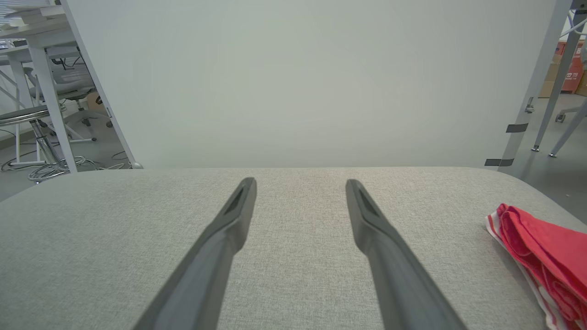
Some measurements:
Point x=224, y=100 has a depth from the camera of 0.64 metres.
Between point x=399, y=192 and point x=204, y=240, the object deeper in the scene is point x=399, y=192.
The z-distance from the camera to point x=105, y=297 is 0.23 metres.
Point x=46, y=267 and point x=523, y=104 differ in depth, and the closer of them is point x=46, y=267.
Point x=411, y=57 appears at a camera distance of 0.49 metres.
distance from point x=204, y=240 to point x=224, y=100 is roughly 0.63 metres
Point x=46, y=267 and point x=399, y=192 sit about 0.50 metres from each other.
